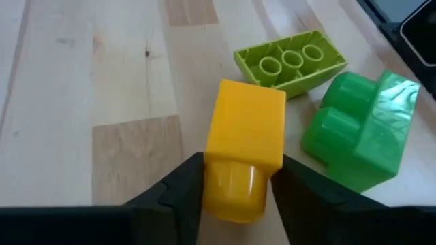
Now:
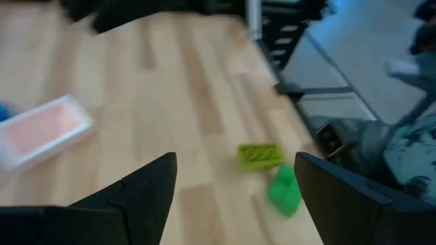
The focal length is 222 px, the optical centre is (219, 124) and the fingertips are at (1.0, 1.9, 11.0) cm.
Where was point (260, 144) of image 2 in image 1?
[288, 37]
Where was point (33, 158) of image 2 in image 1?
out of view
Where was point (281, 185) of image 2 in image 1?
[340, 117]
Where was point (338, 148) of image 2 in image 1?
out of view
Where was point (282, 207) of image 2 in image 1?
[339, 166]
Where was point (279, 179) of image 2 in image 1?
[333, 105]
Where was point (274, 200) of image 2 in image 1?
[315, 151]
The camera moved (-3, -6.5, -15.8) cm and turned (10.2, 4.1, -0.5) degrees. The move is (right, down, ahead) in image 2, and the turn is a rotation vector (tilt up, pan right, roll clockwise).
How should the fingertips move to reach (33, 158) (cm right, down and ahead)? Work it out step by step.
Same point in image 1: out of view, so can't triangulate
Depth: about 24.9 cm
Right of the camera: about -21.3 cm
Down from the camera: about 3.9 cm
From the fingertips = (right, down, depth) - fingertips = (-21.3, 3.9, 24.9) - (1.0, 1.9, 11.0) = (-22.3, 2.0, 13.9) cm
Between the fingers? no
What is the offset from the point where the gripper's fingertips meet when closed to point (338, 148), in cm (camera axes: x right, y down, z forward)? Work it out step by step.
Same point in image 1: out of view, so can't triangulate
Depth: about 32.0 cm
Right of the camera: about 17.4 cm
Down from the camera: about 3.4 cm
From the fingertips = (right, down, depth) - fingertips = (17.4, 3.4, 32.0) - (1.0, 1.9, 11.0) = (16.4, 1.5, 21.0) cm
Between the fingers? no
